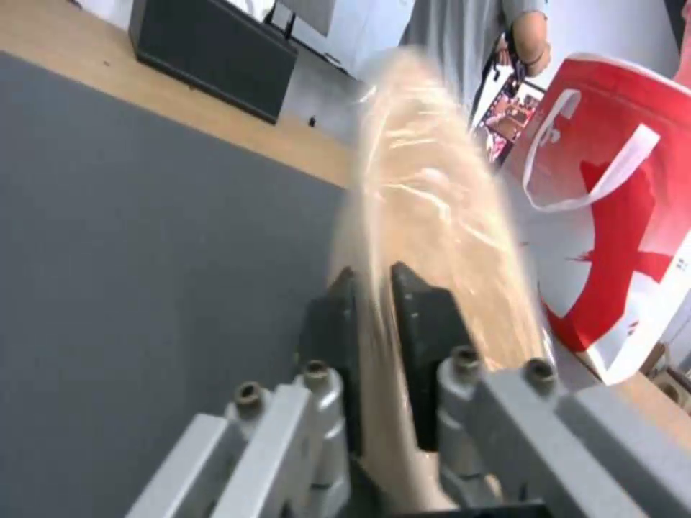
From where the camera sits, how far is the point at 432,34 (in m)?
1.116

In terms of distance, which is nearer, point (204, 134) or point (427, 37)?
point (204, 134)

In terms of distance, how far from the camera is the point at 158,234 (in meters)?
0.211

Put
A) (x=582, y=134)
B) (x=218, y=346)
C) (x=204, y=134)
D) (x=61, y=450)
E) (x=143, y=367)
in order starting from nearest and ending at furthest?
(x=61, y=450) < (x=143, y=367) < (x=218, y=346) < (x=204, y=134) < (x=582, y=134)

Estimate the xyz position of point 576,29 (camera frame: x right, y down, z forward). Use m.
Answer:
(2.397, -1.867, 3.571)

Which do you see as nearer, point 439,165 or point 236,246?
point 439,165

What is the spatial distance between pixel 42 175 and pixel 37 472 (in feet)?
0.482

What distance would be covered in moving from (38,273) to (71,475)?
0.080 m

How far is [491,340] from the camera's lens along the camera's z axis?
18.6 centimetres

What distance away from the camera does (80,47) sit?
36.1 cm

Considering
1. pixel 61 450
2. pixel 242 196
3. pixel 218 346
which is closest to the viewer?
pixel 61 450

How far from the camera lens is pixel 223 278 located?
21.3cm

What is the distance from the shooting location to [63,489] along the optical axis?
10.5cm

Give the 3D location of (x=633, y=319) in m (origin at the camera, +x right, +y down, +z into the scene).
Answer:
(0.385, 0.051, 0.463)

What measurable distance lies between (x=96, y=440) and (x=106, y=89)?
0.295 m

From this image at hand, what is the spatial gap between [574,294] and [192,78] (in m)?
0.574

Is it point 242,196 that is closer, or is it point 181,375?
point 181,375

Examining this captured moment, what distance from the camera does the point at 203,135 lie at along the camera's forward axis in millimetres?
358

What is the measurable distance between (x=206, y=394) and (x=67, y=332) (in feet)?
0.188

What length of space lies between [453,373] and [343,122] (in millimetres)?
2964

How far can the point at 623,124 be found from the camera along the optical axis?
429 mm

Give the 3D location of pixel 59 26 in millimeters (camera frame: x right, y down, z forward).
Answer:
(-309, -198, 373)

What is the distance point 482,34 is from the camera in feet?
3.549
